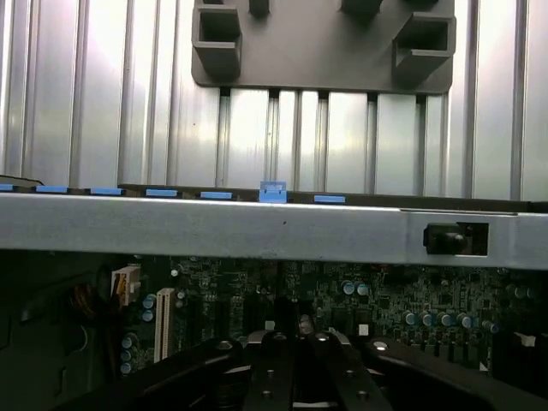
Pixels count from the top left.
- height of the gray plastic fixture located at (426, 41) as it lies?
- I'd say 4.6 centimetres.
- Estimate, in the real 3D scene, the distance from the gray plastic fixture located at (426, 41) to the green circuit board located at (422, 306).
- Around 19.8 centimetres, point to point.
